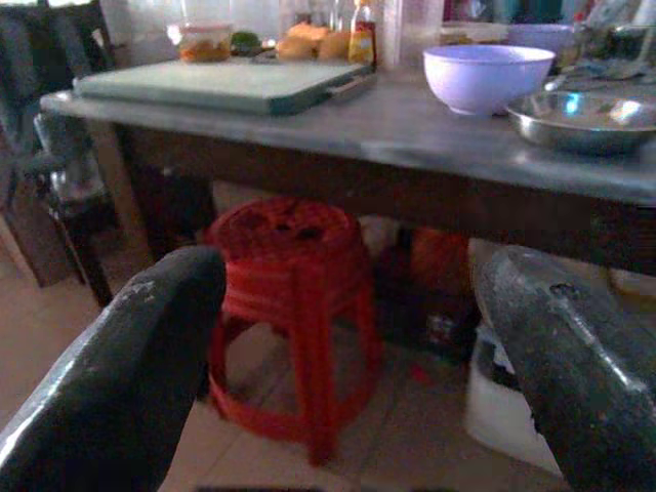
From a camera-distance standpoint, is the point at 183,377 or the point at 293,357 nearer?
the point at 183,377

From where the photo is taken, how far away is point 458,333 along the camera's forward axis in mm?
982

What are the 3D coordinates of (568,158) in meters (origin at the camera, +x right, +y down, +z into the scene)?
(0.198, -0.073, 0.347)

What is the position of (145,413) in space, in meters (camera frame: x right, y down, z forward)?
(-0.029, 0.026, 0.062)

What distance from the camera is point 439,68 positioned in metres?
0.431

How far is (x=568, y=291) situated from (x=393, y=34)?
623 millimetres

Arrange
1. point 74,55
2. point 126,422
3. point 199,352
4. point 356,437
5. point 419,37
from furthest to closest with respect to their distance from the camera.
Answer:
point 74,55 → point 356,437 → point 419,37 → point 199,352 → point 126,422

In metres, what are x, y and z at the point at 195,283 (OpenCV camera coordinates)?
(-0.027, 0.007, 0.080)

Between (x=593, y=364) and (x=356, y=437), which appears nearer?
(x=593, y=364)

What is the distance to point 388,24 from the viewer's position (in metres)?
0.611

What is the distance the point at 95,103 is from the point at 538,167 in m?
0.558

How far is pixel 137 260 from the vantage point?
781mm

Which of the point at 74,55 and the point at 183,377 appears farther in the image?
the point at 74,55

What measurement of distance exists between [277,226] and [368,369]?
1.223ft

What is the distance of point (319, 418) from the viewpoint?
778mm

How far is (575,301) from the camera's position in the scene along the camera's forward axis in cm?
7.1

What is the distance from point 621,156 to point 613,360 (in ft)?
1.187

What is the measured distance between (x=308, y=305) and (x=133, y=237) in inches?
13.58

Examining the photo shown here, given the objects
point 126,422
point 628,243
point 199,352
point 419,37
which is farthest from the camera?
point 419,37

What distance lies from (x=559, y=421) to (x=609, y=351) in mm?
17

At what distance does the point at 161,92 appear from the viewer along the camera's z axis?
1.768 feet

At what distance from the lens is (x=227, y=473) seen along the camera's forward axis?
0.825 meters

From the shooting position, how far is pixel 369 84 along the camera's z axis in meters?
0.600
